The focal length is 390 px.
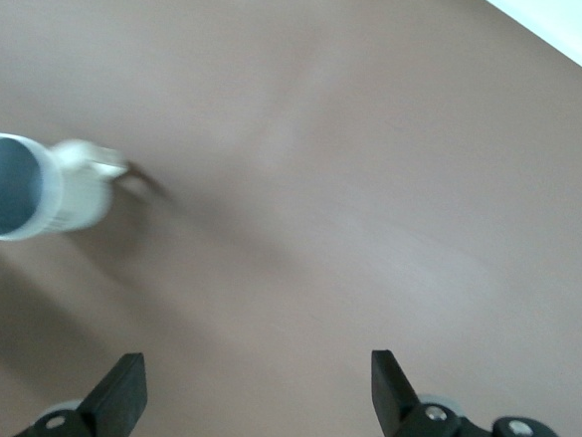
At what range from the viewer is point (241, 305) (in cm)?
39.8

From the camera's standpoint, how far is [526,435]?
9.3cm

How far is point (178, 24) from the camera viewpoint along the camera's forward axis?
383 mm

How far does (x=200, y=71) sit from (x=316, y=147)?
141 millimetres

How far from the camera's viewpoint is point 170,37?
0.383 m

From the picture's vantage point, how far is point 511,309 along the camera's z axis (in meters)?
0.396

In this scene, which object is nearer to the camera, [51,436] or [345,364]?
[51,436]

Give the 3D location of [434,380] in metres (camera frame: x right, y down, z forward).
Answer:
(0.148, 0.168, 0.400)

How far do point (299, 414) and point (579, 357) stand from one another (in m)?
0.294

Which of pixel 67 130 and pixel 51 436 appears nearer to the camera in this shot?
pixel 51 436

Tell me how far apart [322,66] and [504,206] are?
233mm

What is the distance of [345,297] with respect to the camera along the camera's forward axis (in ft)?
1.302

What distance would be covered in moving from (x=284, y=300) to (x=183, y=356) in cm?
12.2

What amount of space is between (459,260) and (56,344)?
16.91 inches

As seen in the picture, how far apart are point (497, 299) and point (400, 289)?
0.101 metres

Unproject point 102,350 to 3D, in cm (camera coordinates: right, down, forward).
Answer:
(-19.8, 14.0, 40.1)

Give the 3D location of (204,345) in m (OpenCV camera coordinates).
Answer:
(-0.090, 0.133, 0.400)

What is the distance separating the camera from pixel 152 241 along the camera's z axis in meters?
0.396

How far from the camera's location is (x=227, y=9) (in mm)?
384

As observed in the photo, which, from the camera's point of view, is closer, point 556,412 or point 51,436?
point 51,436

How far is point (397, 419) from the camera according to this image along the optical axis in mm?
115
